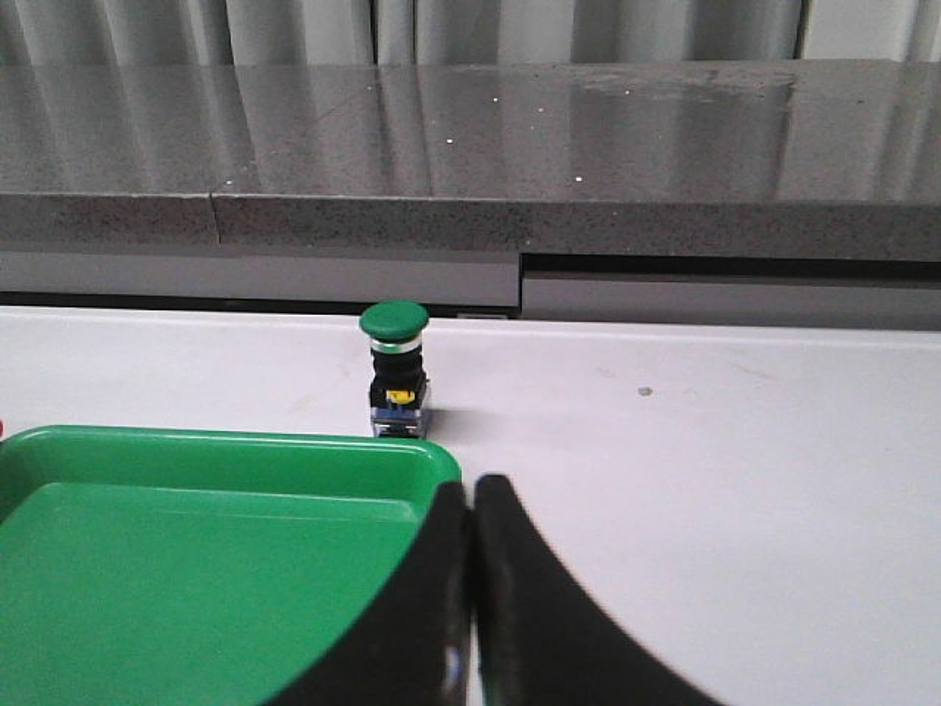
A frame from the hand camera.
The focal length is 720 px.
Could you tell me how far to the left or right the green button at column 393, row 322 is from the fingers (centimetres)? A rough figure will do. 4 centimetres to the left to line up with the green button at column 393, row 322.
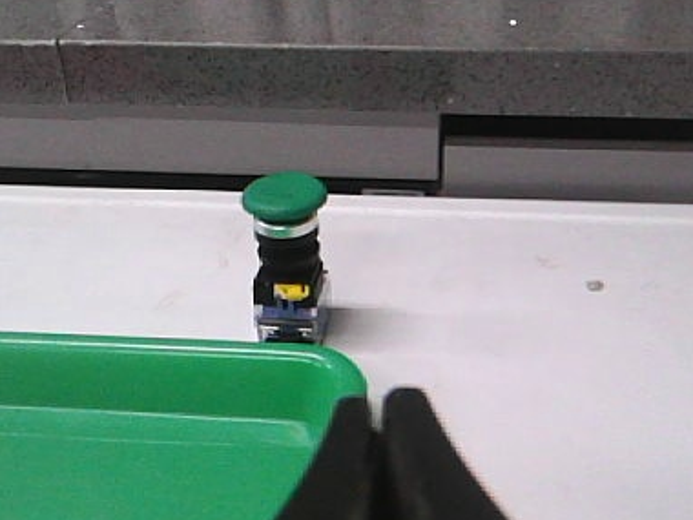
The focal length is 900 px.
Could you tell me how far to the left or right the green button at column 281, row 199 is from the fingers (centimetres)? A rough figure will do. 4 centimetres to the left to line up with the green button at column 281, row 199.
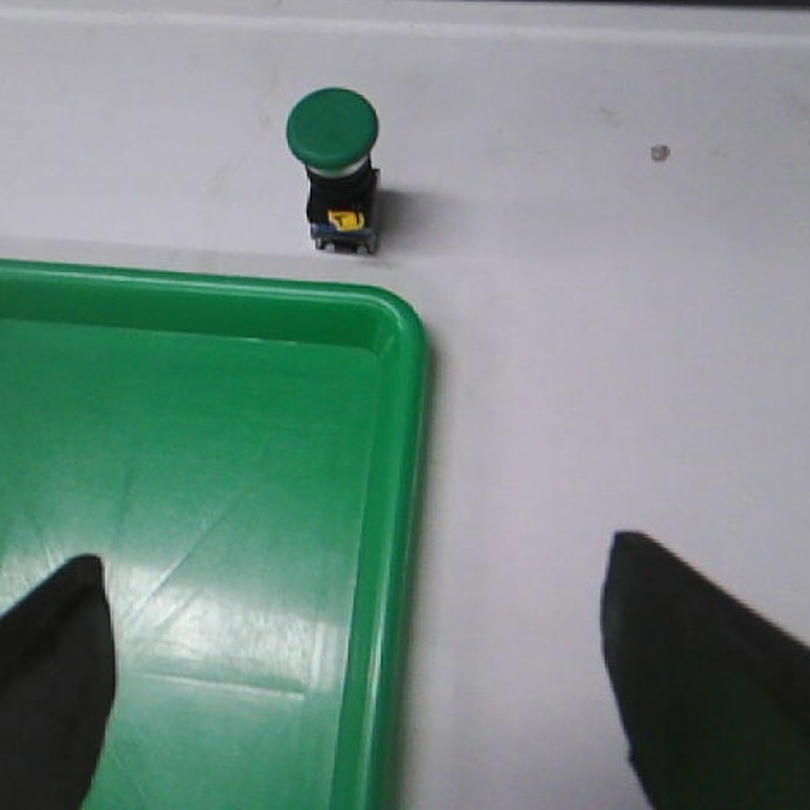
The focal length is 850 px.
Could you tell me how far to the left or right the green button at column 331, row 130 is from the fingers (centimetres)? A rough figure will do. 1 centimetre to the left to line up with the green button at column 331, row 130.
